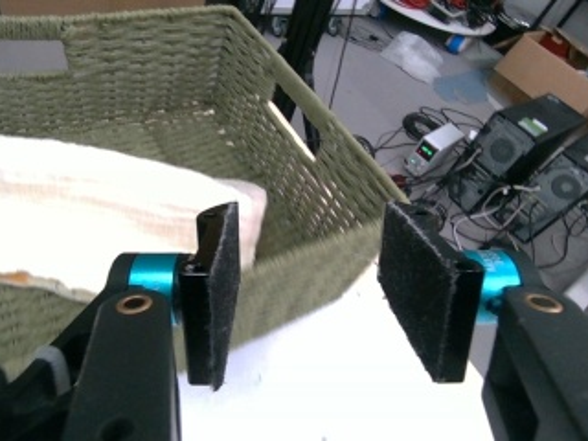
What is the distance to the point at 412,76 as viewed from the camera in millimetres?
2149

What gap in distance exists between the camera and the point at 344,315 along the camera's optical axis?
13.21 inches

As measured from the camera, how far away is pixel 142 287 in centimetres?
7.5

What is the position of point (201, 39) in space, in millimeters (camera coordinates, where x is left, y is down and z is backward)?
(87, -169, -368)

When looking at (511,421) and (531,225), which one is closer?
(511,421)

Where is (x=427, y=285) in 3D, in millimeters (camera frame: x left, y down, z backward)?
(-27, 13, -82)

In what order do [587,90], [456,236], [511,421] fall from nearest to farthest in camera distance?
1. [511,421]
2. [456,236]
3. [587,90]

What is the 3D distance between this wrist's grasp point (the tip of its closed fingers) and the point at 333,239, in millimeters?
107

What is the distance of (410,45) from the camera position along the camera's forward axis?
2253 millimetres

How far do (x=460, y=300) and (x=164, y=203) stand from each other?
0.854 ft

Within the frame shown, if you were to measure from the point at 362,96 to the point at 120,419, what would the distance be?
1.964 m

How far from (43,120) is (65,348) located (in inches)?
14.28

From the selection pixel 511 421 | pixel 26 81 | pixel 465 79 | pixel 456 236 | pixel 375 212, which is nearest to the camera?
pixel 511 421

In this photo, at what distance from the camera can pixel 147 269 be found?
7.7 cm

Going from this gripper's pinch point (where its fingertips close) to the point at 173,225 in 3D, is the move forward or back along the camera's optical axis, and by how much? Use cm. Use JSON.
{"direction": "forward", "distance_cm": 18.7}

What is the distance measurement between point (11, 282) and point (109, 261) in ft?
0.213

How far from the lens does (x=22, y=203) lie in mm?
277

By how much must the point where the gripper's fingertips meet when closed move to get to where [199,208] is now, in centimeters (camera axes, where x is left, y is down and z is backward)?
(7.5, -1.5, -19.0)

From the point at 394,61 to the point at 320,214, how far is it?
210.6 cm

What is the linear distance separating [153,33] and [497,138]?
1285mm

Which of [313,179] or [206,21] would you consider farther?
[206,21]

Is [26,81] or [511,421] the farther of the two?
[26,81]

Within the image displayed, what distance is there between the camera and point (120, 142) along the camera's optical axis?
0.366m

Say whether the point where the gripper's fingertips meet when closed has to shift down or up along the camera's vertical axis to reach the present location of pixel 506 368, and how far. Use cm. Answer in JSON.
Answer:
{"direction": "down", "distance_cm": 1.9}

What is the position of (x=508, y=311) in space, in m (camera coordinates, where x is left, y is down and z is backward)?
(-0.035, 0.015, -0.068)

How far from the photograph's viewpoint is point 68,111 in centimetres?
35.4

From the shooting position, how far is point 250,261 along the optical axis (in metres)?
0.320
